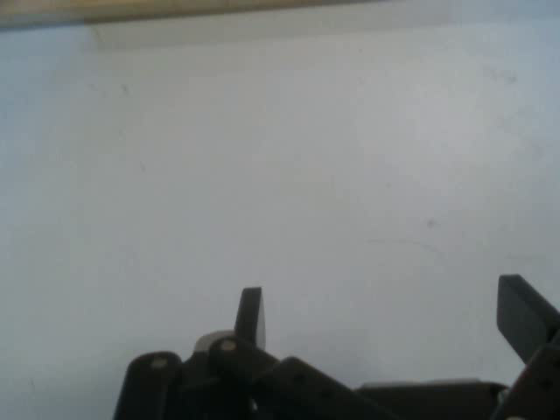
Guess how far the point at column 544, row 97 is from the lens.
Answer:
About 13.7 in.
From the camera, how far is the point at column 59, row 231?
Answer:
About 13.6 in.
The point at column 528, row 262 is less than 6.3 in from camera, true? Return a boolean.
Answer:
False
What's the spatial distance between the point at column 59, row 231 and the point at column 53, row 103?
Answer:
About 3.3 in.
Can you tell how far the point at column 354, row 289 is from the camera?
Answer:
About 13.4 in.
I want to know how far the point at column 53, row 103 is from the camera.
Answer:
About 13.8 in.
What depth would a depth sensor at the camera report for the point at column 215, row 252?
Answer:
About 13.5 in.
